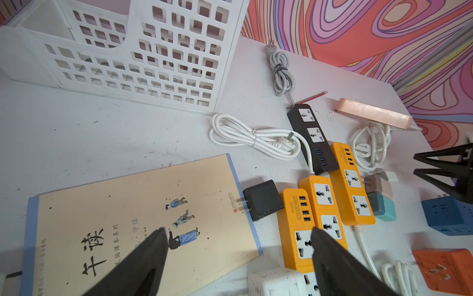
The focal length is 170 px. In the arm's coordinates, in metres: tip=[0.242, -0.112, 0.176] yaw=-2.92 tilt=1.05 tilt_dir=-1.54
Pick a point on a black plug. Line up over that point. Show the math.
Black plug: pixel (304, 123)
Spot straight below the gripper: (200, 247)
Error right in the image ≈ 0.199 m
Error up in the image ≈ 0.222 m
Image right, in the arm's axes = (cos(yaw), sin(yaw)) = (cos(-2.92), sin(-2.92)) = (-0.976, -0.220)
Image up, in the arm's axes = (-sin(yaw), cos(yaw)) = (0.220, -0.976)
Move = error right · image right + error up · image up = 0.199 · (-0.976, -0.220) + 0.222 · (0.220, -0.976) = (-0.145, -0.260) m
New position = tip + move = (0.242, -0.112) + (-0.145, -0.260) = (0.097, -0.372) m
Length of the move = √((-0.145)² + (-0.260)²) = 0.298 m
Lined up before the move (within 0.02 m)? 0.298 ≥ 0.02, so no
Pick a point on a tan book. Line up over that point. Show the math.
Tan book: pixel (89, 222)
Spot straight below the gripper: (200, 247)
Error right in the image ≈ -0.139 m
Error up in the image ≈ 0.024 m
Image right, in the arm's axes = (cos(yaw), sin(yaw)) = (cos(-2.92), sin(-2.92)) = (-0.976, -0.220)
Image up, in the arm's axes = (-sin(yaw), cos(yaw)) = (0.220, -0.976)
Move = error right · image right + error up · image up = -0.139 · (-0.976, -0.220) + 0.024 · (0.220, -0.976) = (0.141, 0.007) m
New position = tip + move = (0.242, -0.112) + (0.141, 0.007) = (0.383, -0.105) m
Length of the move = √(0.141² + 0.007²) = 0.141 m
Lined up before the move (within 0.02 m)? 0.141 ≥ 0.02, so no
